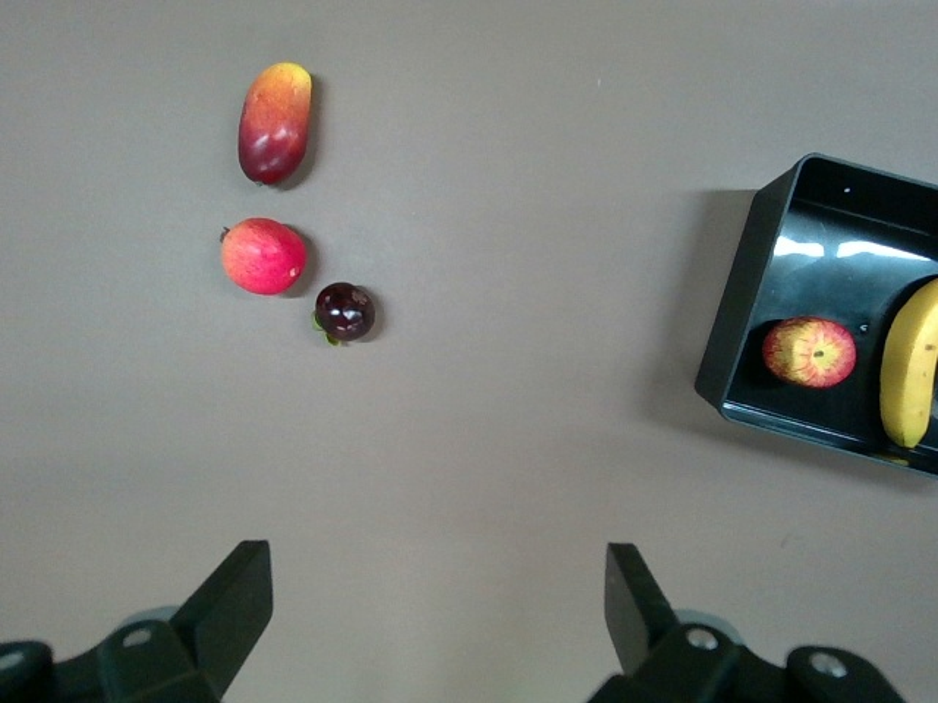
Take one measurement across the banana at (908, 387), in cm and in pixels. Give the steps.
True size ≈ 15.2 cm
Opposite edges: (908, 298), (908, 448)
Size in pixels = 448 - 298 = 150 px
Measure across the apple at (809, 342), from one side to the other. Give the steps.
True size ≈ 6.7 cm
Opposite edges: (809, 317), (809, 387)
Size in pixels = 387 - 317 = 70 px
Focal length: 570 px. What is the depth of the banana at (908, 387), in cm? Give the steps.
Depth = focal length × true size / size in pixels = 570 × 15.2 / 150 = 57.8 cm
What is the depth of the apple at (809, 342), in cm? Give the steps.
Depth = focal length × true size / size in pixels = 570 × 6.7 / 70 = 54.6 cm
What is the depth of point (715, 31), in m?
0.569
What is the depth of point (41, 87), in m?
0.610
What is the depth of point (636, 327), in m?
0.602
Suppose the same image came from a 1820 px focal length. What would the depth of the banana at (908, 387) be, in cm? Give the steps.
Depth = focal length × true size / size in pixels = 1820 × 15.2 / 150 = 184.4 cm
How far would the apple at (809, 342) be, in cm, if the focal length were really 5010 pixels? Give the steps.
Depth = focal length × true size / size in pixels = 5010 × 6.7 / 70 = 479.5 cm
